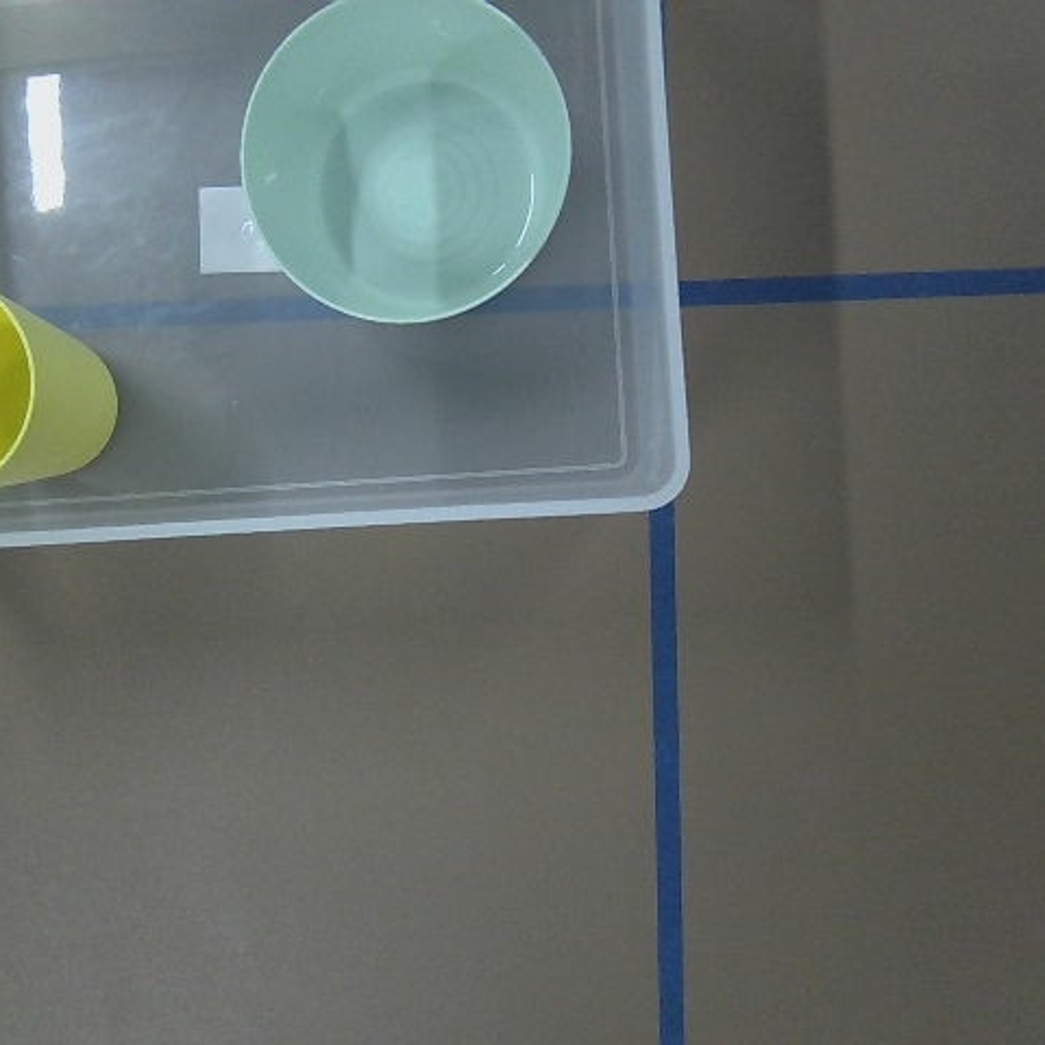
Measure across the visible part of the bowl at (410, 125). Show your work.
Actual size ≈ 12.1 cm
Edges: (242, 161), (569, 161)
Size in the image = 569 − 242 = 327 px
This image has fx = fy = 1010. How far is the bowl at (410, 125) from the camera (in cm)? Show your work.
Distance = focal length × actual size / size in the image = 1010 × 12.1 / 327 = 37.4 cm
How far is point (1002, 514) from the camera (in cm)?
39.5
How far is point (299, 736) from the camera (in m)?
0.419
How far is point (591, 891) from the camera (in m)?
0.412
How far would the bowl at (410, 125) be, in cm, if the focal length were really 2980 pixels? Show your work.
Distance = focal length × actual size / size in the image = 2980 × 12.1 / 327 = 110.3 cm
